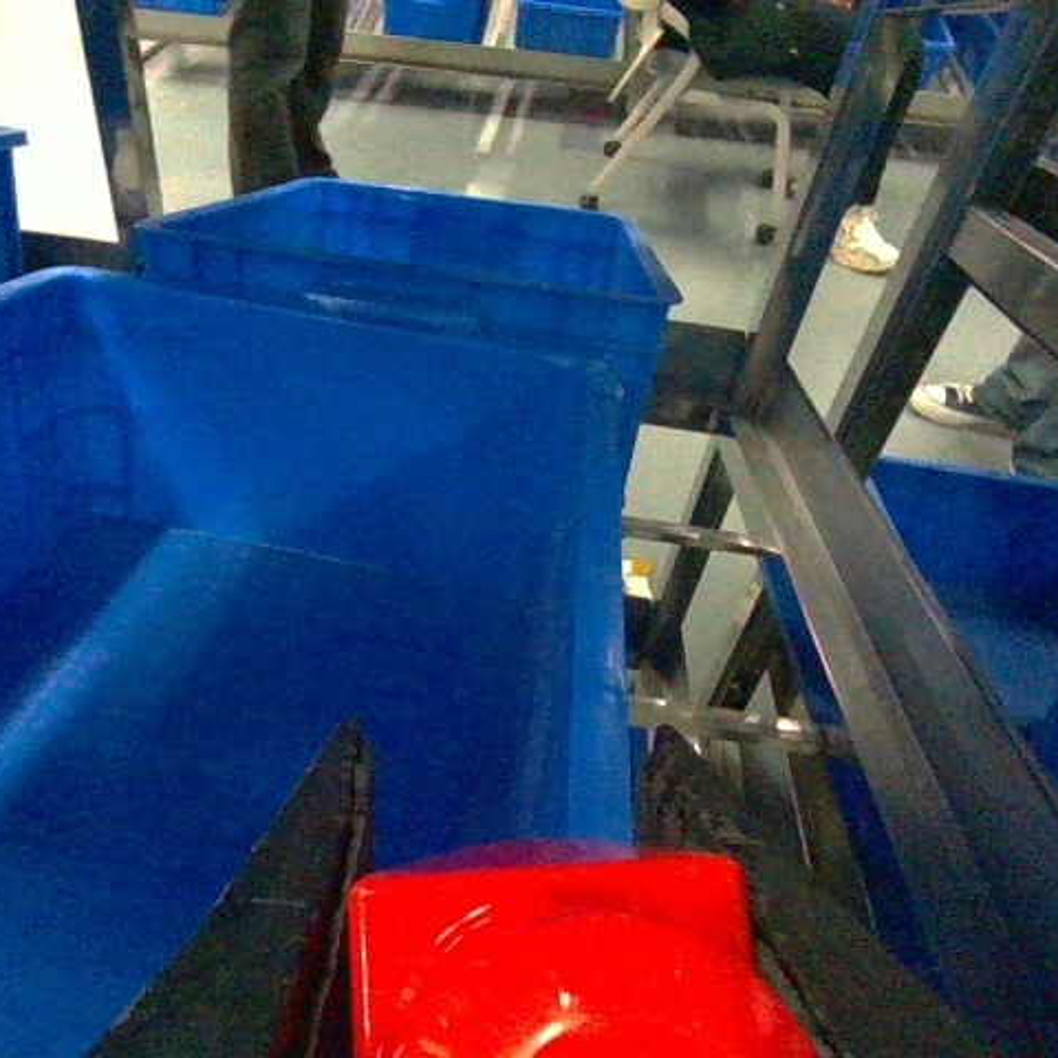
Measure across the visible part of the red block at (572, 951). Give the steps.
Actual span ~ 3.1 cm
Endpoints: (349, 951), (754, 951)
Span in the image = 754 - 349 = 405 px
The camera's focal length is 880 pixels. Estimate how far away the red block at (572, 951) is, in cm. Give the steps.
Distance from the camera = focal length * actual span / span in the image = 880 * 3.1 / 405 = 6.7 cm
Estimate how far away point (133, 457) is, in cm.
55.0
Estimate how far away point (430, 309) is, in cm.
51.8
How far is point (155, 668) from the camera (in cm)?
46.8
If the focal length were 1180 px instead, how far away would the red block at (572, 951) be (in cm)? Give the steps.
Distance from the camera = focal length * actual span / span in the image = 1180 * 3.1 / 405 = 9.0 cm
